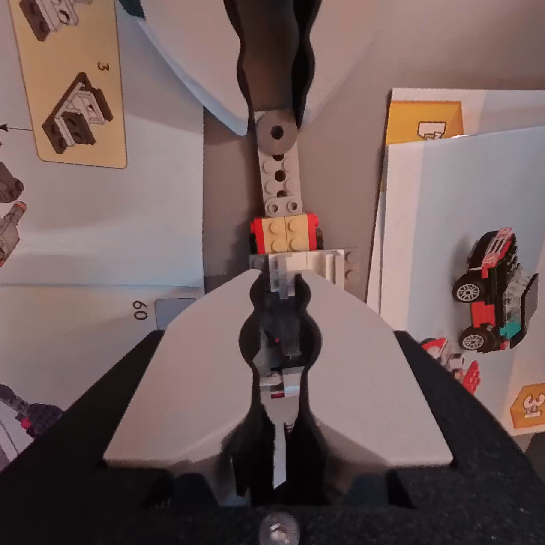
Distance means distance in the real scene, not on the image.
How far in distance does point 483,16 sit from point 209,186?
0.414ft

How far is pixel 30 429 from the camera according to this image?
0.20 meters

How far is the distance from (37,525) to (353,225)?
5.93 inches

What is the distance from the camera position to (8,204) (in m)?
0.15

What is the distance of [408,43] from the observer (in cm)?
14.0

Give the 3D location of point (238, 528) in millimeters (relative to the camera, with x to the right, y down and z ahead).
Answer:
(-5, 38, 48)

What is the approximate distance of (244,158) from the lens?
0.498 ft

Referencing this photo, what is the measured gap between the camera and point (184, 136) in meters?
0.15

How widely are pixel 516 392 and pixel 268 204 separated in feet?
0.66

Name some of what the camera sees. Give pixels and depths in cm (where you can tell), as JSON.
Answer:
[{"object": "white bracket", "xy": [312, 263]}, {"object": "model", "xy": [286, 234], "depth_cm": 15.1}]

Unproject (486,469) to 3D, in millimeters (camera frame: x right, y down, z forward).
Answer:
(39, 36, 59)

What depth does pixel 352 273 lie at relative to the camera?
0.15 m

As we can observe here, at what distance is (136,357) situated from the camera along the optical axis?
0.09m

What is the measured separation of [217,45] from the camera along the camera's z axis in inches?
4.07
